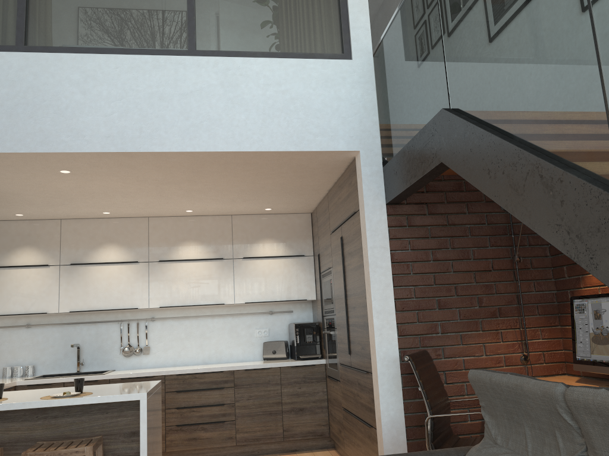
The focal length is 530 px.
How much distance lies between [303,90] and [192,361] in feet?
10.6

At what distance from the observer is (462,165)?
2.53m

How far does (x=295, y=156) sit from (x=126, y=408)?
2.04 m

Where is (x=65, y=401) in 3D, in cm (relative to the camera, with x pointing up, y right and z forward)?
(-104, -143, 316)

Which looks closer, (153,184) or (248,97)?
(248,97)

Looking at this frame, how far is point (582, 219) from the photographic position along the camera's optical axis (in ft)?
5.61

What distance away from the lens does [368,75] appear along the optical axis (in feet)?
12.7

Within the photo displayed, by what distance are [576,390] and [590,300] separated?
192 cm

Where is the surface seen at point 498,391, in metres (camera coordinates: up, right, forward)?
(-0.62, 0.73, 1.98)

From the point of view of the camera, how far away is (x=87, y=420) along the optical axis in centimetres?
337

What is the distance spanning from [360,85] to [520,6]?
5.97 feet

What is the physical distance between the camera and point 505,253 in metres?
3.78

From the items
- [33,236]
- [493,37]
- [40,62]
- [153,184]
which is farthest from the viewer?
[33,236]

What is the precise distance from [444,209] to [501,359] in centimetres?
110

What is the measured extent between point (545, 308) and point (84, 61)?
11.9 ft

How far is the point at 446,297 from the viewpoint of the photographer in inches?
144

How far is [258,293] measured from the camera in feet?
18.1

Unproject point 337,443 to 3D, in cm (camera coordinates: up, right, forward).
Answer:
(-196, 30, 478)

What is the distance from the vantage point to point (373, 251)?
3.63m

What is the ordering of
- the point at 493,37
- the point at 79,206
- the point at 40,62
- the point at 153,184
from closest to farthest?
1. the point at 493,37
2. the point at 40,62
3. the point at 153,184
4. the point at 79,206

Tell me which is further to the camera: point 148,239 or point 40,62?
point 148,239

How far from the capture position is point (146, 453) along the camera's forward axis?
318 cm

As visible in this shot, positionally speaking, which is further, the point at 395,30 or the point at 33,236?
the point at 33,236
